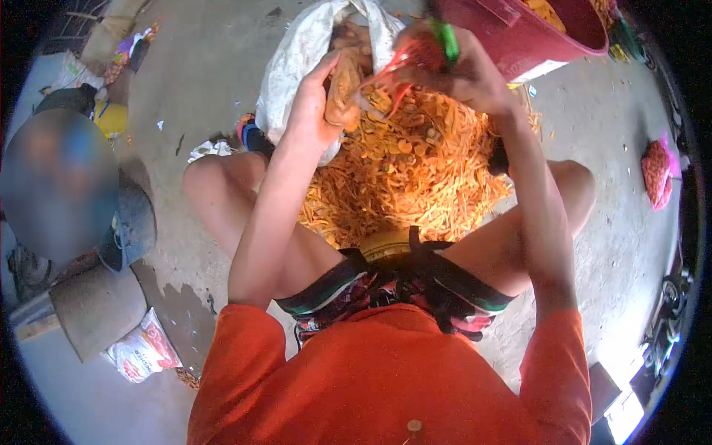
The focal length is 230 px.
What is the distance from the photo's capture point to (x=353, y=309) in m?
0.395

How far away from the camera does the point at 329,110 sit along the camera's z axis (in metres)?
0.247

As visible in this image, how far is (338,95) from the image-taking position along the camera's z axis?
0.241 metres

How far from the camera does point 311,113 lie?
235 millimetres

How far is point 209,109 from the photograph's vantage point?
2.702 feet

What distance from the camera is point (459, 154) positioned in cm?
50.2

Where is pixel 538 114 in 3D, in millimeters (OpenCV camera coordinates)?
(773, -441, 601)

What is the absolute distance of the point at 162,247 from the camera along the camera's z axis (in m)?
1.006

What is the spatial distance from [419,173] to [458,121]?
16.5cm

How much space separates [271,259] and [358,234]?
480 millimetres

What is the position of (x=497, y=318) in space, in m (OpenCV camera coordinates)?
(0.663, 0.424, 0.791)

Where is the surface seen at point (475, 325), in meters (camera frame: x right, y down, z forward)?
(0.241, 0.194, 0.353)

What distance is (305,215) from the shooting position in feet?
2.593

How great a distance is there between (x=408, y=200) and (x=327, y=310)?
357 mm

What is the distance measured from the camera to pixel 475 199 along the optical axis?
2.229 ft
